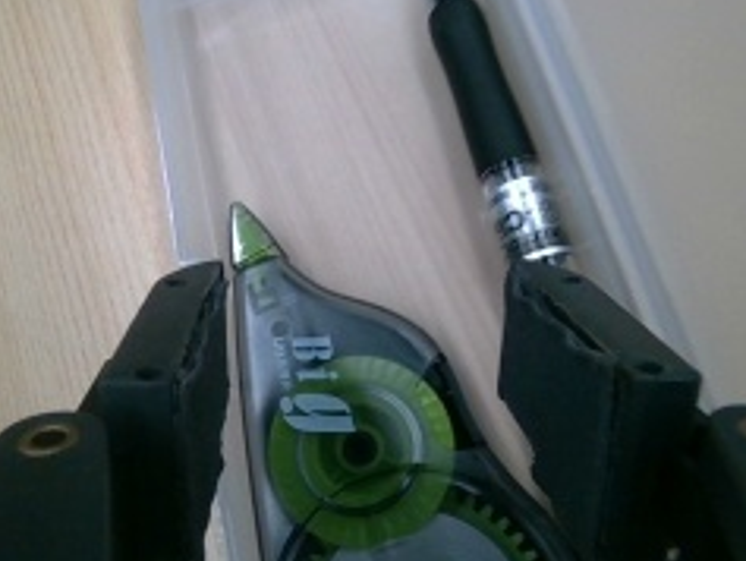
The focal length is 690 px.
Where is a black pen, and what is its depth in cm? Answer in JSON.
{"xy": [502, 146], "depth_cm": 13.0}
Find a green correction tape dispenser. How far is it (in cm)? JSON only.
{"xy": [413, 546], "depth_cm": 8.1}
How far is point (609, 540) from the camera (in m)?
0.069
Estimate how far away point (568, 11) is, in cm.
14.6
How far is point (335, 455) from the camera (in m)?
0.087
